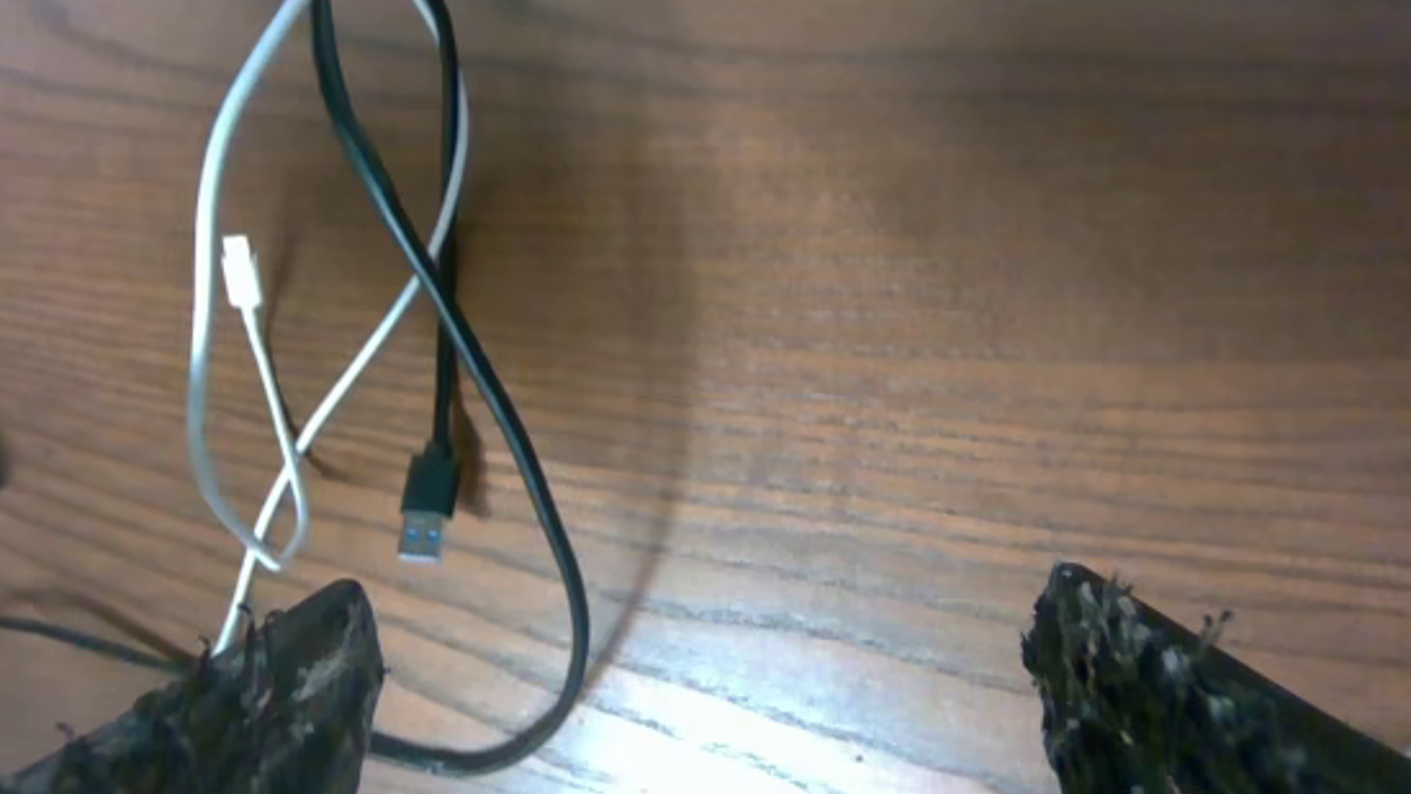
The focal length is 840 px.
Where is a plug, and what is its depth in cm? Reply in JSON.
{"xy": [430, 474], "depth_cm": 24.7}
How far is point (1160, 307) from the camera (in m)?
0.20
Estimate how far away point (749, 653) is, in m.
0.23
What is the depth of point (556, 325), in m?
0.25
